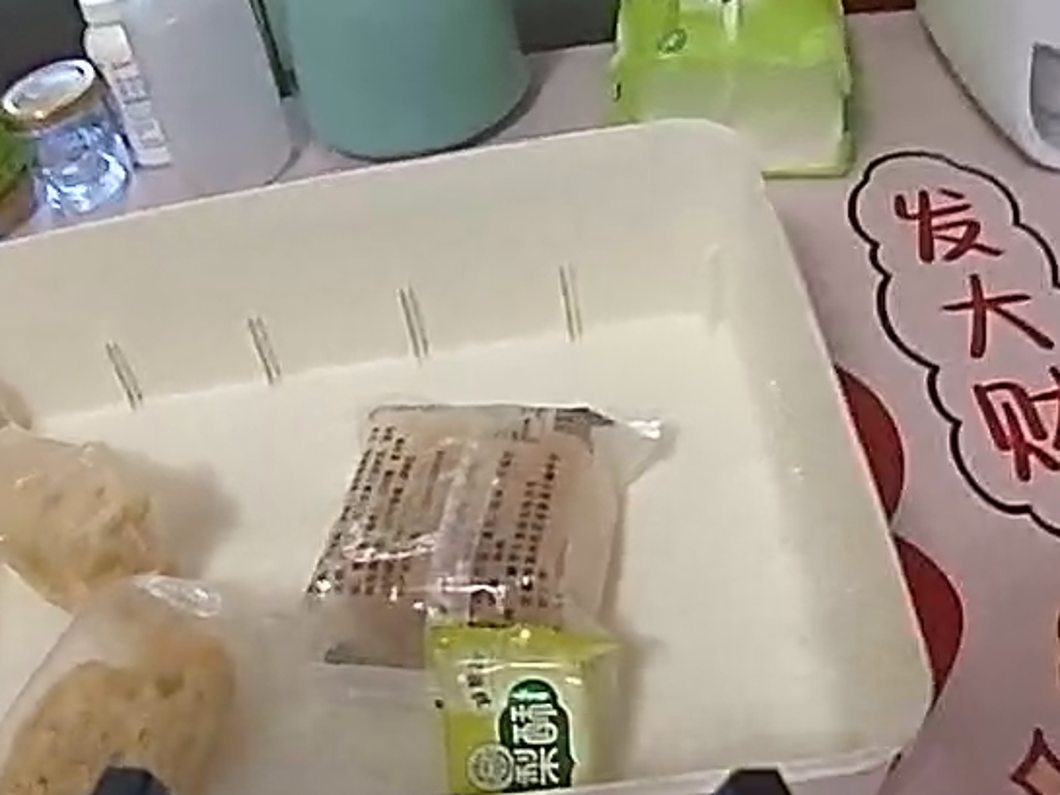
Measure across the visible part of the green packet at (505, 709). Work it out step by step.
Actual size ≈ 4.4 cm
Edge pixels: (438, 709), (601, 709)
Size in the image = 601 - 438 = 163 px
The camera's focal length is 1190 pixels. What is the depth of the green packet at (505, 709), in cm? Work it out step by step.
Distance = focal length · actual size / size in the image = 1190 · 4.4 / 163 = 32.1 cm
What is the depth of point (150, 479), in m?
0.447
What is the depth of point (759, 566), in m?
0.367
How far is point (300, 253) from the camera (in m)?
0.426
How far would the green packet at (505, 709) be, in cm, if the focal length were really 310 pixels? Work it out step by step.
Distance = focal length · actual size / size in the image = 310 · 4.4 / 163 = 8.4 cm
